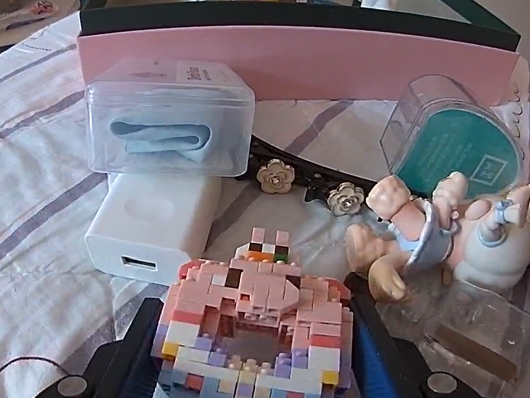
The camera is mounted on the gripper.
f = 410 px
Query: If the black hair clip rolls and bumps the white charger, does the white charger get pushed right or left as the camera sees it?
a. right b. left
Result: b
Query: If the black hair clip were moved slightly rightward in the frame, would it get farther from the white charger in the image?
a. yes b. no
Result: a
